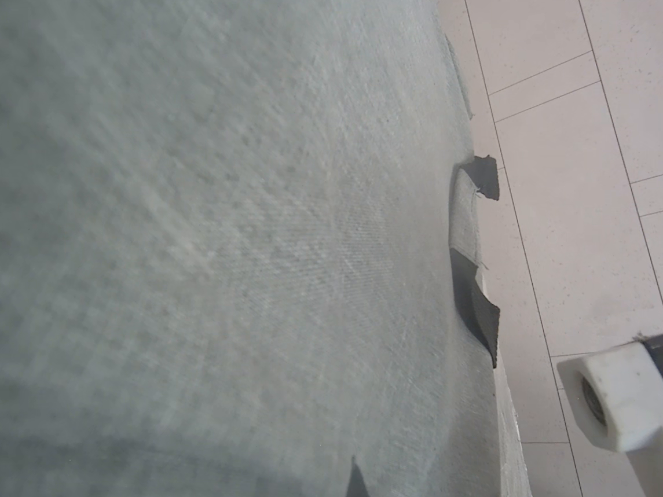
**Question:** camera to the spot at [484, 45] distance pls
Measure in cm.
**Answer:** Around 54.4 cm.

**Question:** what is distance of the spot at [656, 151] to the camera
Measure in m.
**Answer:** Around 0.449 m.

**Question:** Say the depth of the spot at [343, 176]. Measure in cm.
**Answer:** Around 11.3 cm.

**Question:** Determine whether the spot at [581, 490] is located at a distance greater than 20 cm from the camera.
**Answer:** Yep.

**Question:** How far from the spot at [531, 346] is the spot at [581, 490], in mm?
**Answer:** Around 166 mm.

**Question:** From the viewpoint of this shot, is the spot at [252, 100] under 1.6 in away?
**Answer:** Nope.

